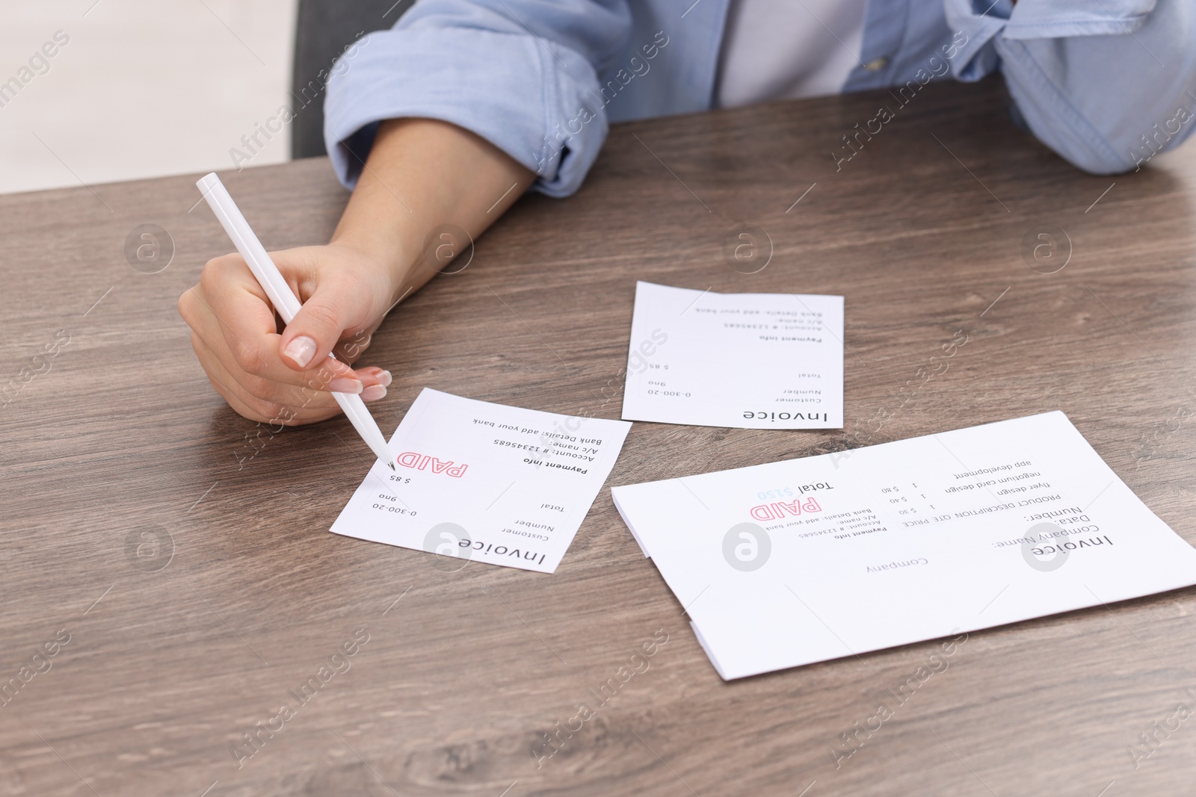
- the white pen at (282,299) range from camera: 53.0 cm
- the surface at (561,680) camera depth: 44.0 cm
- camera range to the surface at (978,680): 43.7 cm
- closest to lens, the surface at (1145,114) or the surface at (565,635): the surface at (565,635)
- est. distance the white pen at (282,299) to the surface at (978,680): 32.4 cm
